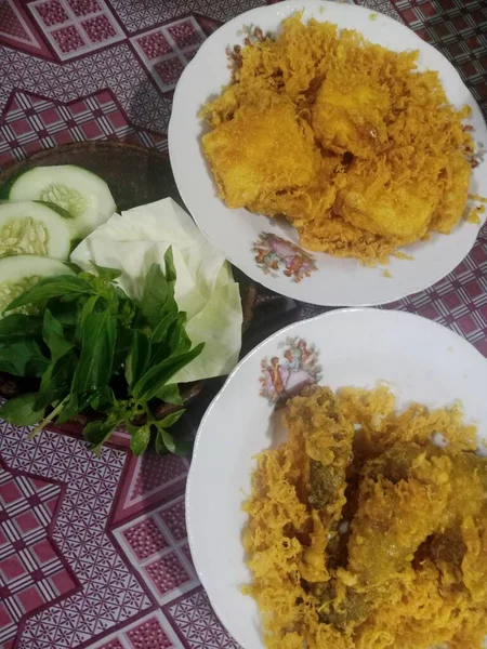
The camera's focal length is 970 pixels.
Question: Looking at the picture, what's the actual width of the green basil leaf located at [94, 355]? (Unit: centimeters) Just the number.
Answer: 2.0

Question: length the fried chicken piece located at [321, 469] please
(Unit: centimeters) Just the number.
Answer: 12.7

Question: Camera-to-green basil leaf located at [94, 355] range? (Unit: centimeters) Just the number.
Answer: 59.8

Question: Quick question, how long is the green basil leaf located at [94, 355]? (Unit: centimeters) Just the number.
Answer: 5.8

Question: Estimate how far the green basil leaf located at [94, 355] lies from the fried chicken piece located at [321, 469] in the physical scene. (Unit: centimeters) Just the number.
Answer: 17.0

